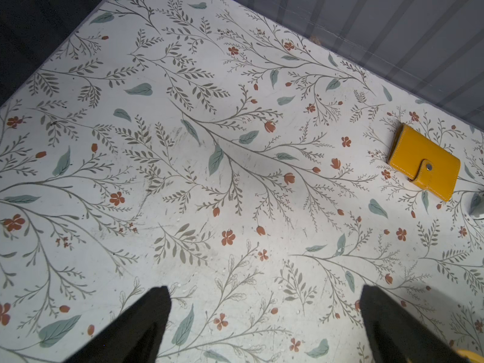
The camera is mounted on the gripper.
distance from fingertips to the yellow wallet @ 430,167 = 32.7 centimetres
